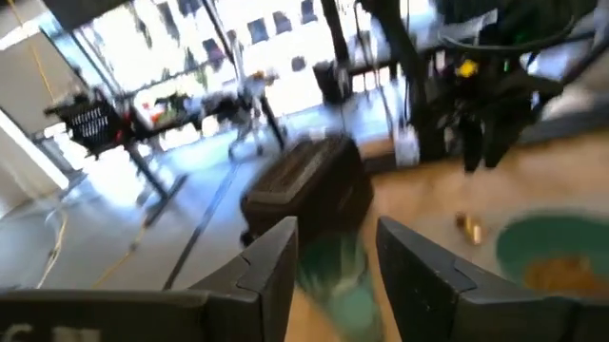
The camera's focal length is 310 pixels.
estimated depth of the spot at (413, 195) (feet): 2.1
more remote of the spot at (199, 244) and the cup located at (338, 275): spot at (199, 244)
measured distance the spot at (141, 207) to the cup located at (338, 275) (feet): 10.4
the spot at (142, 233) depth (feet): 8.9
depth gap the spot at (210, 140) vs the spot at (295, 206) (feet): 11.9
depth reading for the spot at (304, 312) (feet): 1.6
the spot at (141, 207) camera range (feet): 10.1
distance from the spot at (142, 233) to the spot at (199, 244) (feet): 2.6
